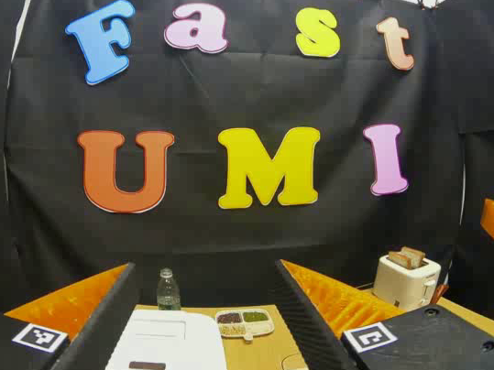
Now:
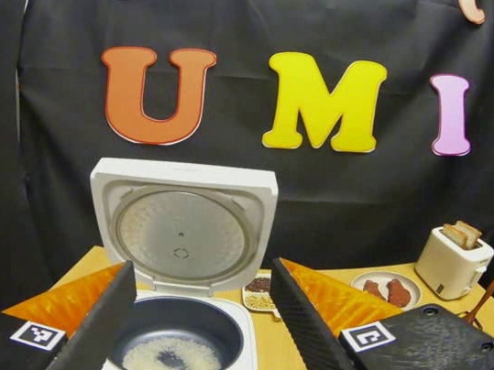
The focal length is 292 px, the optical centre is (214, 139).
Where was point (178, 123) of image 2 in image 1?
[146, 194]
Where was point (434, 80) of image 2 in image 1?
[367, 131]
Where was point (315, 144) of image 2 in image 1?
[264, 202]
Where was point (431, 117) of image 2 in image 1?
[367, 164]
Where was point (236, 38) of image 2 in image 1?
[190, 119]
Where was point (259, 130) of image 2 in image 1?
[215, 195]
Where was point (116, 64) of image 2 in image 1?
[90, 146]
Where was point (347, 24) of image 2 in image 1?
[283, 95]
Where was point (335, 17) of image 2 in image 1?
[272, 91]
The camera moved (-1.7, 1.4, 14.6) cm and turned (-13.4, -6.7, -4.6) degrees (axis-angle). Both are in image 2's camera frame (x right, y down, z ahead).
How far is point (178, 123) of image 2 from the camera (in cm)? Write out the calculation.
In image 1: (146, 194)
Lens distortion: too large to triangulate
Estimated depth ≈ 76.0 cm
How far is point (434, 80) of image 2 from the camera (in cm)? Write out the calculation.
In image 1: (367, 131)
Lens distortion: too large to triangulate
Estimated depth ≈ 65.6 cm
